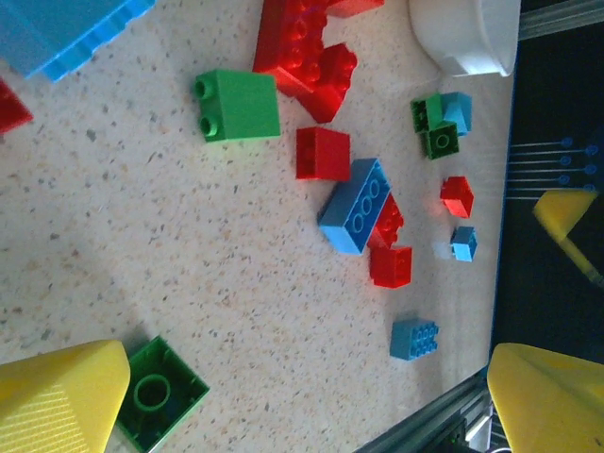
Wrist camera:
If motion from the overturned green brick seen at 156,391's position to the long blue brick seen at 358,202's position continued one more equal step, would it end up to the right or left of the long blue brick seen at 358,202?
Right
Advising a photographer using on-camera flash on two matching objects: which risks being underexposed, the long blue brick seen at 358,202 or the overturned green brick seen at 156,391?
The long blue brick
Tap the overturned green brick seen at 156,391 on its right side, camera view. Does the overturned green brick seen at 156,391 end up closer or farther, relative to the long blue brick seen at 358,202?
Farther
